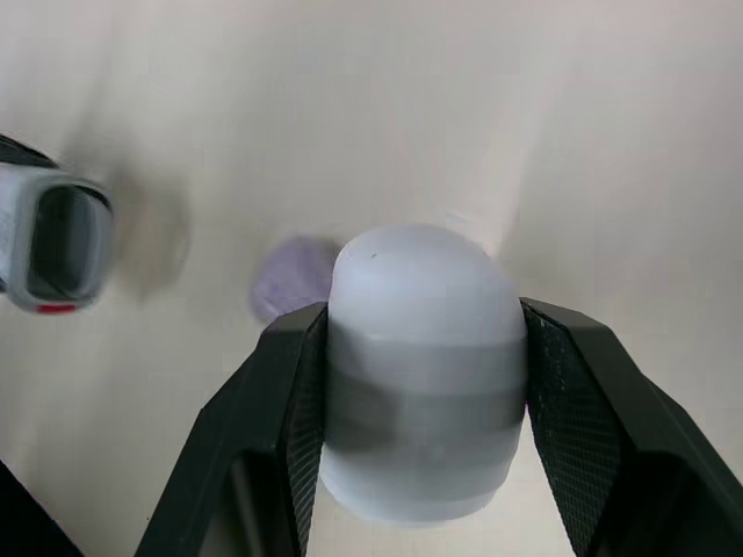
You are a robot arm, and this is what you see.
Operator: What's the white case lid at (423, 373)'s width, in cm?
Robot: 3.8
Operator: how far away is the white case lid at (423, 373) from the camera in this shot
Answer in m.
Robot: 0.077
